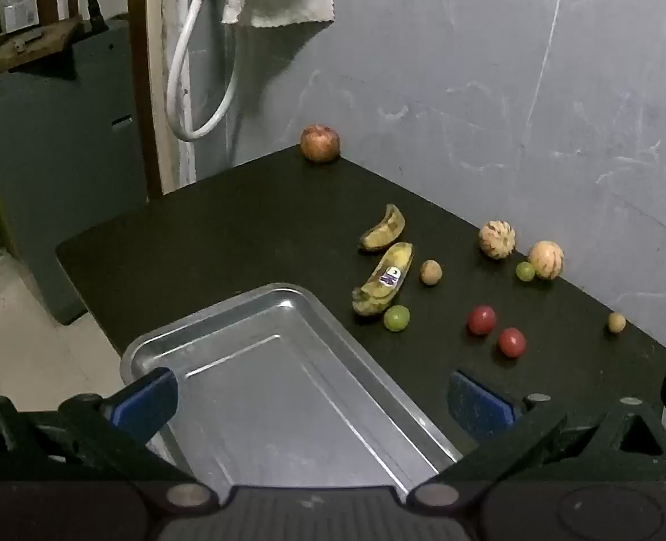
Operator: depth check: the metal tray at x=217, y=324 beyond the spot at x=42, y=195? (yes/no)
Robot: No
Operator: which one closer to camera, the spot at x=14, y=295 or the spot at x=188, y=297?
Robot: Looks like the spot at x=188, y=297.
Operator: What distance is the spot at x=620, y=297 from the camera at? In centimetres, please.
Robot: It's roughly 48.9 cm from the lens.
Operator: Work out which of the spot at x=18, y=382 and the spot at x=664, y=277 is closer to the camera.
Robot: It looks like the spot at x=664, y=277 is nearer.
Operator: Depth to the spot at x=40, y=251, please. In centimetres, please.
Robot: About 104.9 cm.
